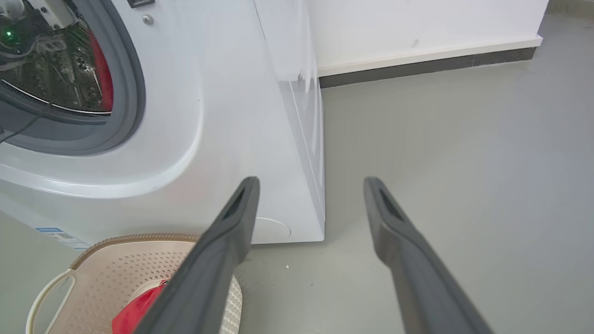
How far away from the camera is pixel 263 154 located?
33.5 cm

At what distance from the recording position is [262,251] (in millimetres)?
563

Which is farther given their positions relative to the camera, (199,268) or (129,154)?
(129,154)

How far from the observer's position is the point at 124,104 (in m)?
0.307

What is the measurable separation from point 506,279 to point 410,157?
0.322 metres

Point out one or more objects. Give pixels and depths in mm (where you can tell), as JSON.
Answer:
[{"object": "black cable", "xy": [1, 137]}, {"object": "dark baseboard", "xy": [426, 65], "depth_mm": 832}]

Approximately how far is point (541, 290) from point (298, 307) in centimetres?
41.3

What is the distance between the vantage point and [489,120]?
67.0 centimetres

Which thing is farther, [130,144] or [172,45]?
[130,144]

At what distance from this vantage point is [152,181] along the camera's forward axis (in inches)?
16.02

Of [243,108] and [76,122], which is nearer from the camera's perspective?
[243,108]

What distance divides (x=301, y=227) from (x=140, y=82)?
32.8 cm

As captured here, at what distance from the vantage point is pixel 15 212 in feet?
1.635

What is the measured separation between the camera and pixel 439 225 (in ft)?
1.703

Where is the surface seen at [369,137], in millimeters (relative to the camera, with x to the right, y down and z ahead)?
(201, -82, 725)

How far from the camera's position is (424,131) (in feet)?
2.272

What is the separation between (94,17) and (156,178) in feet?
0.751

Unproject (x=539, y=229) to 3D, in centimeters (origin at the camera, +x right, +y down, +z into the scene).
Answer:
(46.1, 11.8, 46.8)
